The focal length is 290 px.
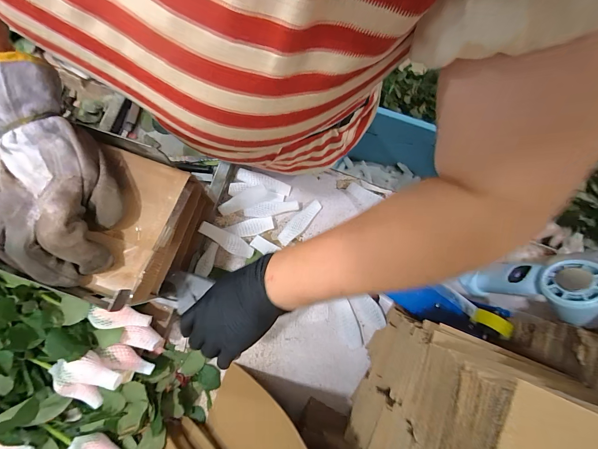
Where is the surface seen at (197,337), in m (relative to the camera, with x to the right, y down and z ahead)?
(-0.109, 0.122, 0.311)

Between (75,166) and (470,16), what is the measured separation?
1.028 feet

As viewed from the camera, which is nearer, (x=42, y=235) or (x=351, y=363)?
(x=42, y=235)

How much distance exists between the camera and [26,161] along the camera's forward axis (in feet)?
0.825

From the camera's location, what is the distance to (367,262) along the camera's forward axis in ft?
0.716

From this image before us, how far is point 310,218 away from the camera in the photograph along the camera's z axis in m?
0.471

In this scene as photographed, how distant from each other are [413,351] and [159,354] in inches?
14.05

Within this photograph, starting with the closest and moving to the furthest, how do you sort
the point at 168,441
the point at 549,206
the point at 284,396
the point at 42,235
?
the point at 549,206 → the point at 42,235 → the point at 168,441 → the point at 284,396

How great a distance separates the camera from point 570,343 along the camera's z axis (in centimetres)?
30.8

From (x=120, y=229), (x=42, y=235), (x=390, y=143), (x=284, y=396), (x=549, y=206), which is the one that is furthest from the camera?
(x=390, y=143)

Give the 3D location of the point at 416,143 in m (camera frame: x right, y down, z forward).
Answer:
(0.533, -0.366, 1.313)

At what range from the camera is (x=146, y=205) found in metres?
0.305

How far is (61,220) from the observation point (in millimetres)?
246

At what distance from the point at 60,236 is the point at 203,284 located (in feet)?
0.494

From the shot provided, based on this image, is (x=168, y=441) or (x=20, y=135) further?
(x=168, y=441)

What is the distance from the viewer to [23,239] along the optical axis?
244mm

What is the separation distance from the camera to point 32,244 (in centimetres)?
24.7

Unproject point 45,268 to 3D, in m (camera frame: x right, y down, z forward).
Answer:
(-0.226, 0.039, 0.258)

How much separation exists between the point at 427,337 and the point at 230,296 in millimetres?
213

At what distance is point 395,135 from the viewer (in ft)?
4.547

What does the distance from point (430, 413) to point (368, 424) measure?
152mm

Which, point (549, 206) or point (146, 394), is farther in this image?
point (146, 394)

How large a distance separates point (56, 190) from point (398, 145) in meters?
1.358
